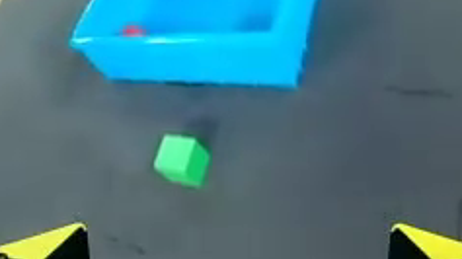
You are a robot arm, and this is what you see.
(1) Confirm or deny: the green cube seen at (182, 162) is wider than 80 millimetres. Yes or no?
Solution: no
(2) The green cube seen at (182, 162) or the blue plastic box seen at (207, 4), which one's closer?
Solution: green cube
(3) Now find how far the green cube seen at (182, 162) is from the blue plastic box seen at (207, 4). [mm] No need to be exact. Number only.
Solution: 206
